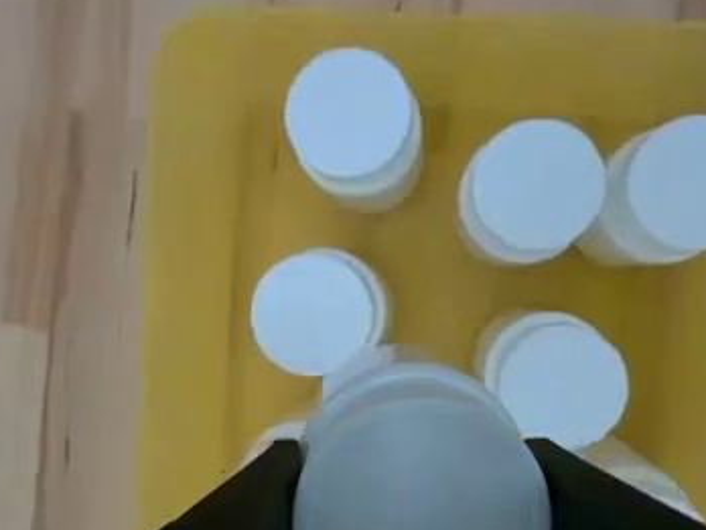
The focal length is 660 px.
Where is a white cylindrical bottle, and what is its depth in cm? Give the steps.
Pixel: (686, 169)
Edges: (644, 134), (692, 254)
Span in the image = sqrt((692 - 644)^2 + (254 - 134)^2) = 129 px
Actual span ≈ 3.4 cm
Distance = focal length * actual span / span in the image = 660 * 3.4 / 129 = 17.4 cm
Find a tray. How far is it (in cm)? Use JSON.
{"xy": [613, 76], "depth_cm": 19.6}
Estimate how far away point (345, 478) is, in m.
0.086
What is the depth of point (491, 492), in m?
0.086
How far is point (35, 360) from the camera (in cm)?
27.5
